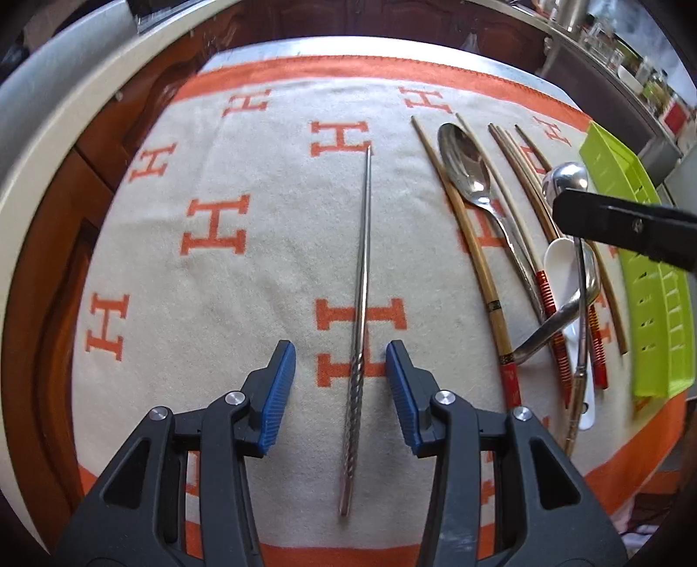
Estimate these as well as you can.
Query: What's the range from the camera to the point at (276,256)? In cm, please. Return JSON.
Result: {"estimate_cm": 14.7}
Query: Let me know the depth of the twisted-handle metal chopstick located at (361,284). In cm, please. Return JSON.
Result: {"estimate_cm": 14.1}
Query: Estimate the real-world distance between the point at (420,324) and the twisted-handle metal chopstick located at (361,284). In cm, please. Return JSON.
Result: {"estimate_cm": 3.8}
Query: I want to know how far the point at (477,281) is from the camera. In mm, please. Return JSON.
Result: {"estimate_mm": 141}
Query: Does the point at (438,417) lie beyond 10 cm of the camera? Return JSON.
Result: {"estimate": false}
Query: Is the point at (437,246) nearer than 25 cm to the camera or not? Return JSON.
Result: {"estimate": true}
